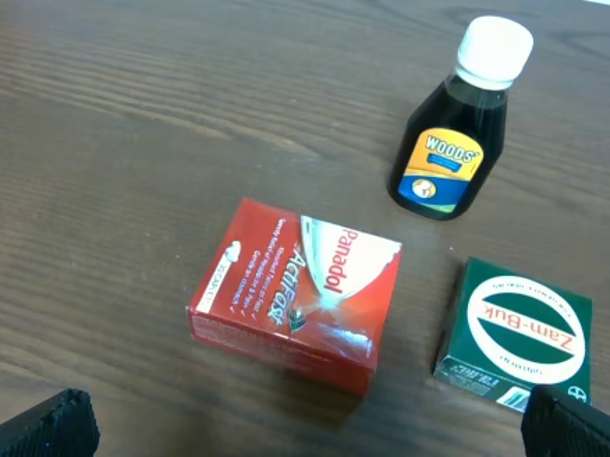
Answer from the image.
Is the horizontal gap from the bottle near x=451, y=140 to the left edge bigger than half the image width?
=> Yes
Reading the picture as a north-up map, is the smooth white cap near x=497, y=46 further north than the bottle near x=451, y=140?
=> Yes
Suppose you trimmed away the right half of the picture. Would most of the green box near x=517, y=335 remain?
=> No
